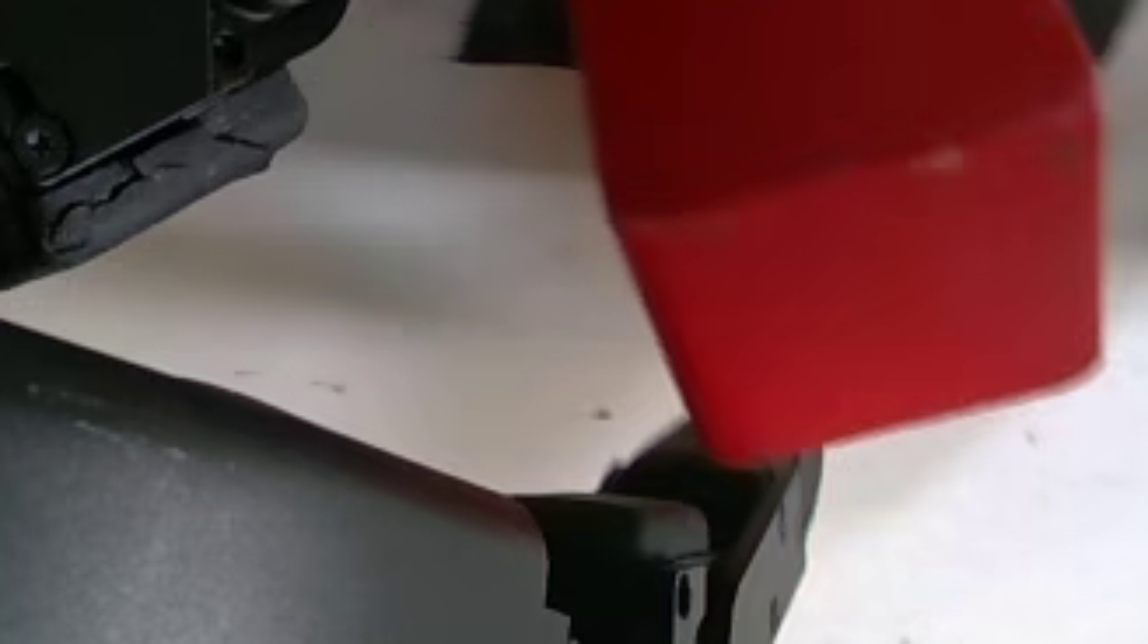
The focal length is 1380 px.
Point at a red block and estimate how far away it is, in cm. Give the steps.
Position in the image: (834, 61)
Endpoints: (610, 214), (1095, 76)
Span in the image = √((1095 − 610)² + (214 − 76)²) = 504 px
True span ≈ 4.6 cm
Depth = focal length × true span ÷ span in the image = 1380 × 4.6 ÷ 504 = 12.6 cm
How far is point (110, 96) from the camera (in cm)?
9.1
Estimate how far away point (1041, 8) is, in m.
0.13
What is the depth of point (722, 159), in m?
0.13
